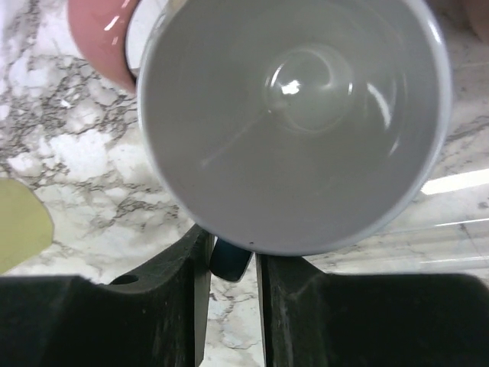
The camera's distance to the mug at pixel <294, 118> comes out to 5.9 inches.
The horizontal offset in the image from the tool tip to the mug at pixel <294, 118> is 1.2 inches to the right.
